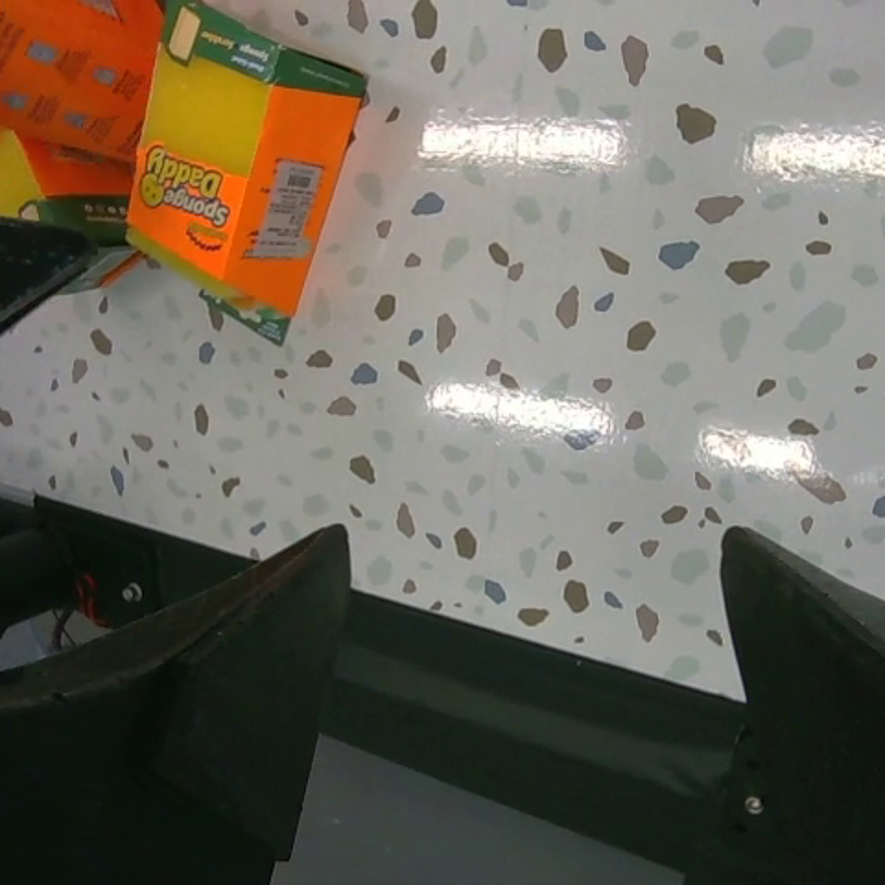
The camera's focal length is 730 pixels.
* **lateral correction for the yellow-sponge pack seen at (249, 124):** 0.133 m to the left
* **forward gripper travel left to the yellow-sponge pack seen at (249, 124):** 0.248 m
